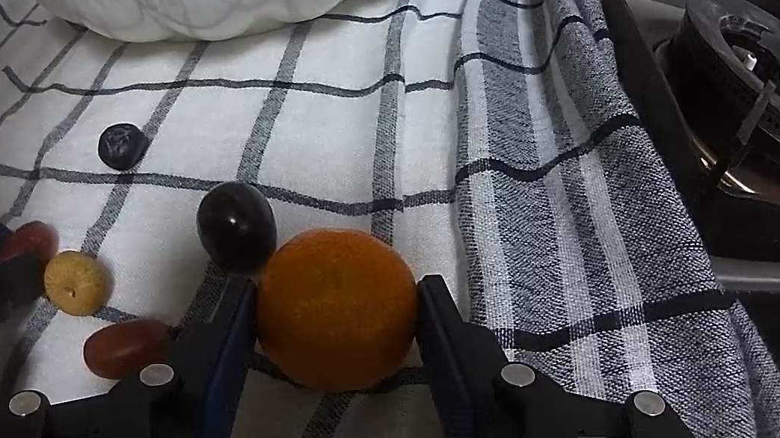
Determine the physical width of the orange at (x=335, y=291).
3.9 cm
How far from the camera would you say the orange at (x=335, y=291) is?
10.6 cm
